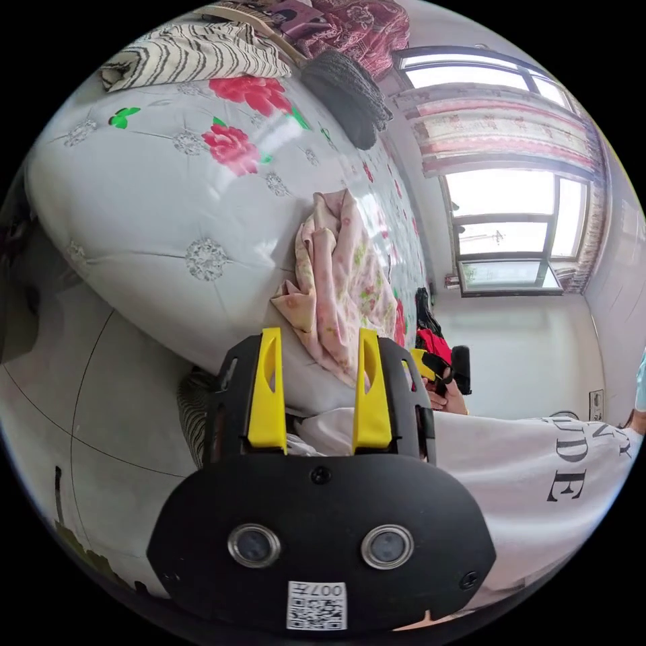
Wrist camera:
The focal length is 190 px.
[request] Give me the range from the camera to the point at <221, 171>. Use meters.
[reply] around 0.118m
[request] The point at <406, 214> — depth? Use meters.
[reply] around 1.033m
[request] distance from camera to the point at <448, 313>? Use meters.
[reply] around 2.110m
